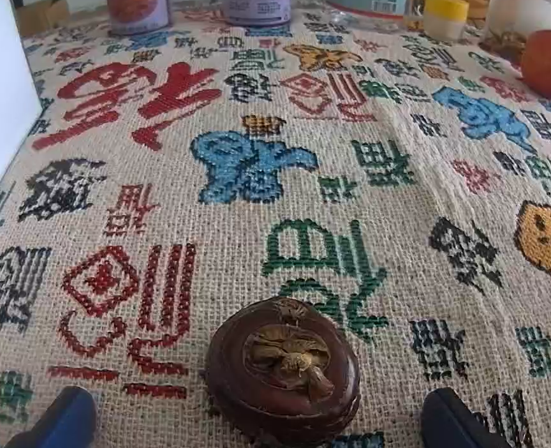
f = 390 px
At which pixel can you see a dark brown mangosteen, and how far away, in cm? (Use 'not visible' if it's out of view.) 283,369, 9 cm
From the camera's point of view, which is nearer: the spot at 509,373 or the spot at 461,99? The spot at 509,373.
